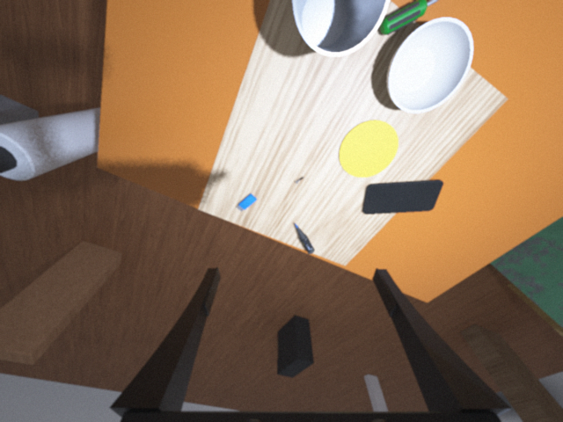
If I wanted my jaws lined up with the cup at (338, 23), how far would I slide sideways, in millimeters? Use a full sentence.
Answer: The left/right displacement of the cup at (338, 23) relative to the tool tip is 65 millimeters to the right.
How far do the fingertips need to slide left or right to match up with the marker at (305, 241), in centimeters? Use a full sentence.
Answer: Compared with the fingertips, the marker at (305, 241) sits off to the side by 4.4 centimeters to the right.
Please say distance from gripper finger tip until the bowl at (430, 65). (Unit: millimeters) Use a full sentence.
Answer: The Euclidean distance from the gripper fingertips to the bowl at (430, 65) is 360 millimeters.
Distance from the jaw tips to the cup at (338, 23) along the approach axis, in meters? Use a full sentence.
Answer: The fingertips would draw level with the cup at (338, 23) after a forward move of 0.272 meters.
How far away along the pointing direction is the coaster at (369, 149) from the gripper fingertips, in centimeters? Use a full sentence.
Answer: The forward distance from the fingertips along the approach axis to the coaster at (369, 149) is 27.5 centimeters.
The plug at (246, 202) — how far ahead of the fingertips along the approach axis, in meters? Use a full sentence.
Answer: In the gripper's forward direction, the gap from the tips to the plug at (246, 202) measures 0.273 meters.
